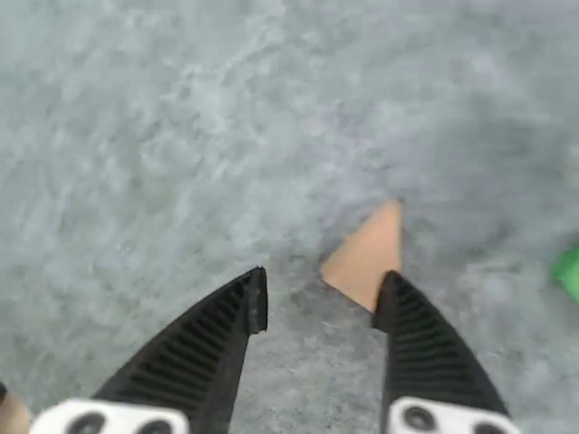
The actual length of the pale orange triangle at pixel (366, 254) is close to 35 mm.
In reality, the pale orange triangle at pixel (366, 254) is 22 mm wide.
